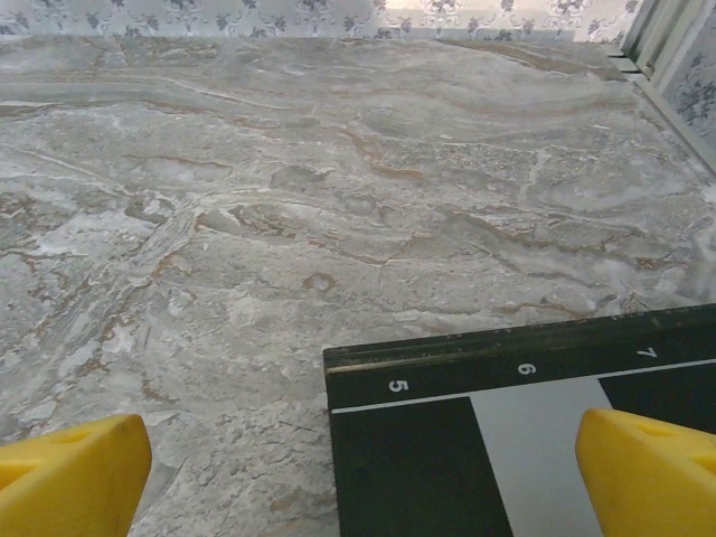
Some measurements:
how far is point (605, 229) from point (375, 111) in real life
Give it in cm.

16.2 cm

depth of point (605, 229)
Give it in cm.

22.9 cm

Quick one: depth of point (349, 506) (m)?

0.107 m

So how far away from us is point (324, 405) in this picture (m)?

0.165 m

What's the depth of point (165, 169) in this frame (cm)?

25.3 cm

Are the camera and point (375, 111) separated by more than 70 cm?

No

